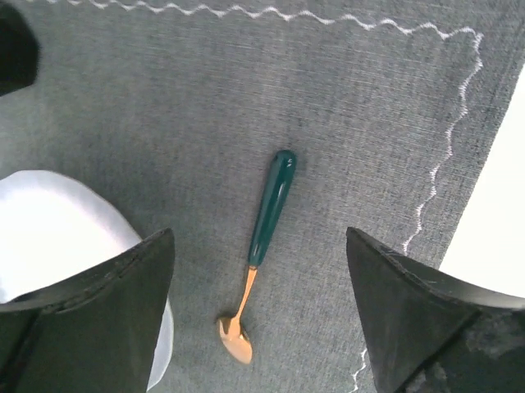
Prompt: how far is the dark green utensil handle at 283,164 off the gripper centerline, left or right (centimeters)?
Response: right by 1.4 centimeters

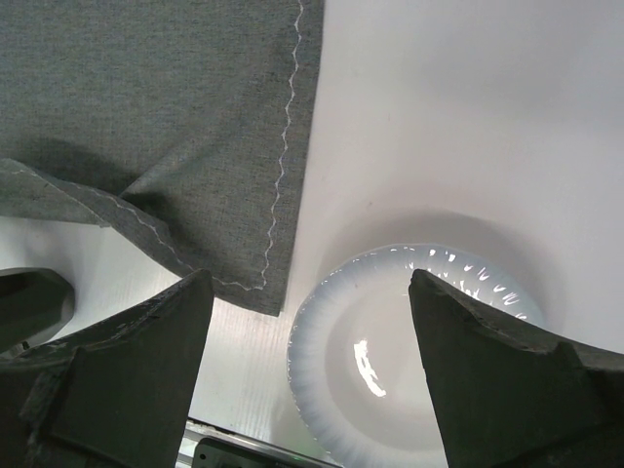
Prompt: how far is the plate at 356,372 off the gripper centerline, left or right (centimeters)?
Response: right by 3.9 centimeters

